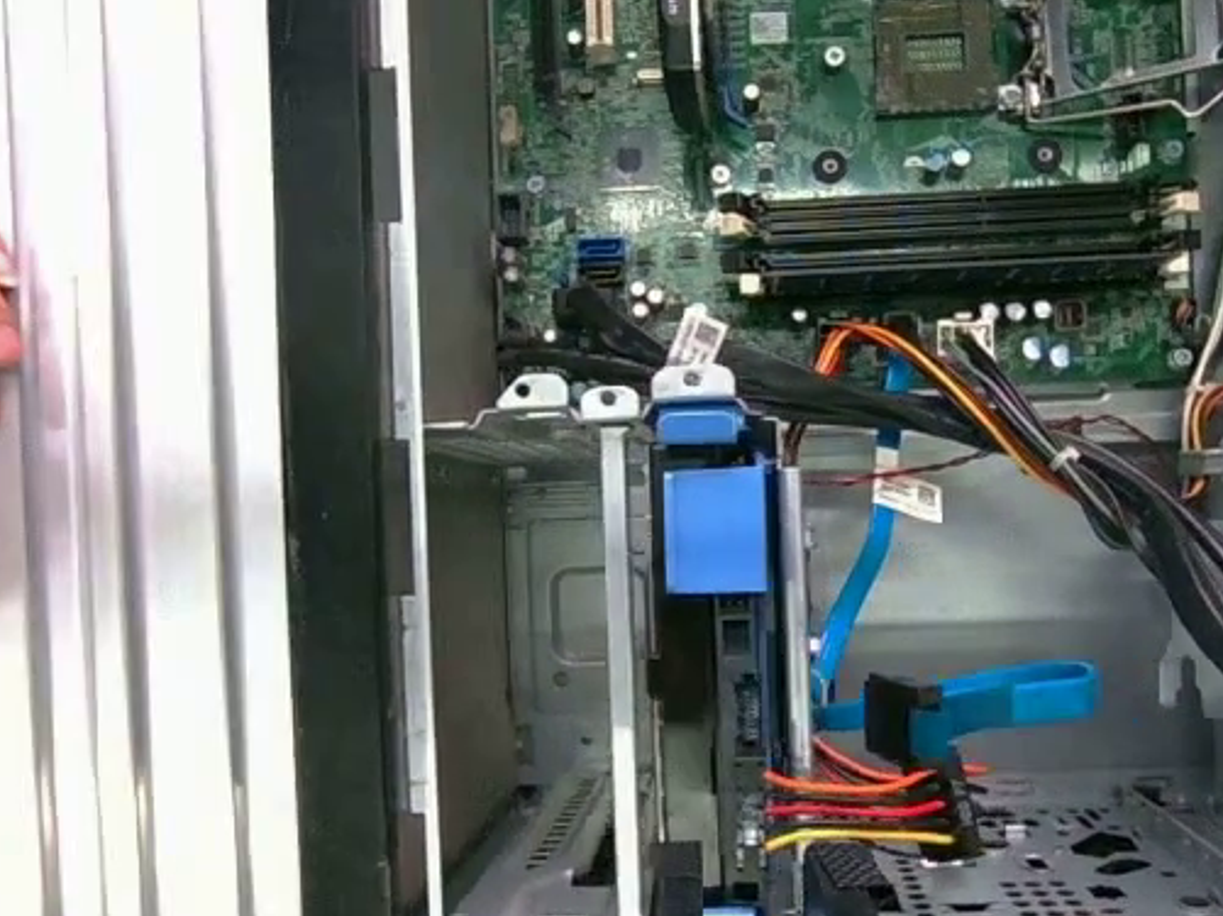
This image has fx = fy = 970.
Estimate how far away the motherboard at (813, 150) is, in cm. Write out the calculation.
Physical size ≈ 24.5 cm
Edge pixels: (496, 150), (1190, 150)
Apparent size = 1190 − 496 = 694 px
Depth = focal length × physical size / apparent size = 970 × 24.5 / 694 = 34.2 cm
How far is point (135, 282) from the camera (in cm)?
38.0
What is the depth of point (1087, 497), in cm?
27.9
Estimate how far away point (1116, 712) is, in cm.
35.5
